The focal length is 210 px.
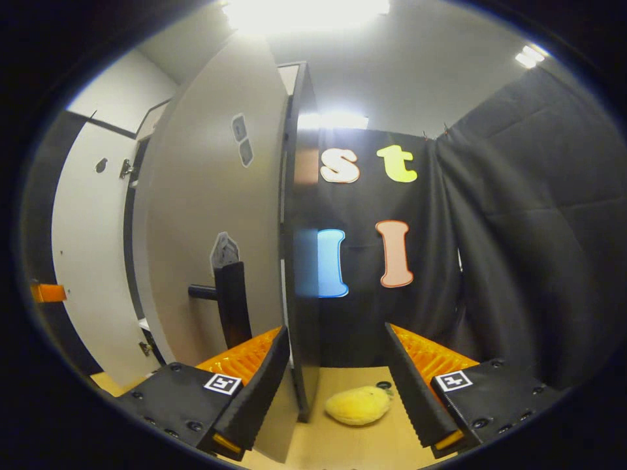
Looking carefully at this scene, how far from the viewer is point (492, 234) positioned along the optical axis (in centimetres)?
56.1

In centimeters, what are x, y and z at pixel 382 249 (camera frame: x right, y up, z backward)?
(28.2, -6.5, -81.3)

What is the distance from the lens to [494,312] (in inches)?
18.10

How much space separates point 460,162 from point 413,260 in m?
0.60

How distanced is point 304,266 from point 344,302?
1.451 ft

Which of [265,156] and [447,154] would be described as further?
[447,154]

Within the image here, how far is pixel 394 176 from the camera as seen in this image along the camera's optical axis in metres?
0.93

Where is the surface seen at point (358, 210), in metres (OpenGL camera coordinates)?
(0.186, 0.117, -0.848)

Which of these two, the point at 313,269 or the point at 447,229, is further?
the point at 447,229

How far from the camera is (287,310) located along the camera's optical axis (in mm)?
304

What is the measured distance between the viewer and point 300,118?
0.33 metres

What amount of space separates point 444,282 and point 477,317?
258 mm

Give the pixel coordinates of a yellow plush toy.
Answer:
(357, 405)

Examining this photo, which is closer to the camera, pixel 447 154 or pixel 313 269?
pixel 313 269

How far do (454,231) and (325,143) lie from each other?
79.3 cm

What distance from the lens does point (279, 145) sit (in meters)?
0.30

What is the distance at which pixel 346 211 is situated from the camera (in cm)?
83.8

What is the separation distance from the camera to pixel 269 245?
0.889ft
